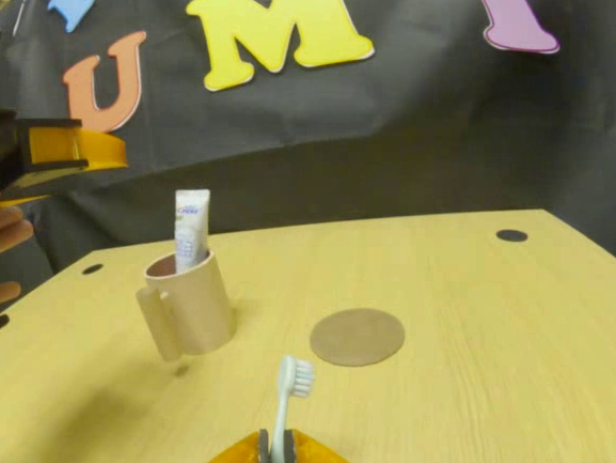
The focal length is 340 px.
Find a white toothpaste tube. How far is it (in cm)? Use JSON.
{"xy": [190, 228], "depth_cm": 29.2}
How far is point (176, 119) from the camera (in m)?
0.682
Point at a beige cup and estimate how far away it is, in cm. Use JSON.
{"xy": [190, 306], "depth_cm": 29.9}
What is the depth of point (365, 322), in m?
0.329
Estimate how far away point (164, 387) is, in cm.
28.7
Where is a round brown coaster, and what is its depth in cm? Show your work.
Location: (357, 335)
Opposite edges: (310, 337), (405, 337)
Size in pixels = 405 - 310 = 95 px
Real size ≈ 8.9 cm
Distance = focal length × real size / size in pixels = 340 × 8.9 / 95 = 31.9 cm
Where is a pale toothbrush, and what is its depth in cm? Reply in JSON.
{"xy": [290, 390], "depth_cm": 15.4}
